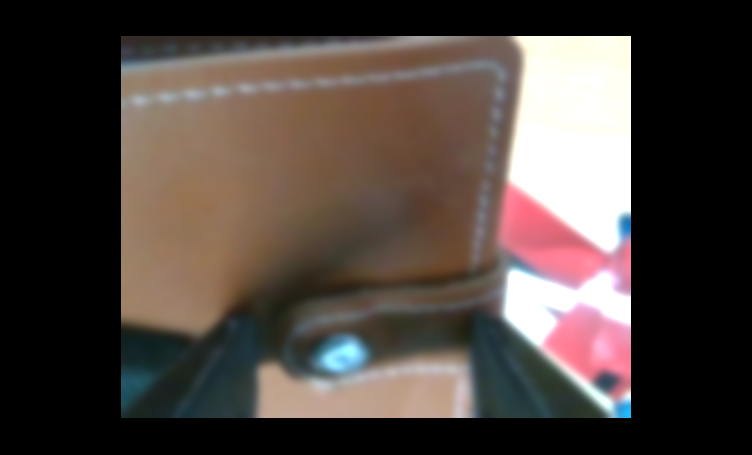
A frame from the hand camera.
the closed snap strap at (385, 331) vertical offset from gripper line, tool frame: up: 0.5 centimetres
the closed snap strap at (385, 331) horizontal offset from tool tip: right: 0.4 centimetres
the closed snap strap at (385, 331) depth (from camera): 9.2 centimetres
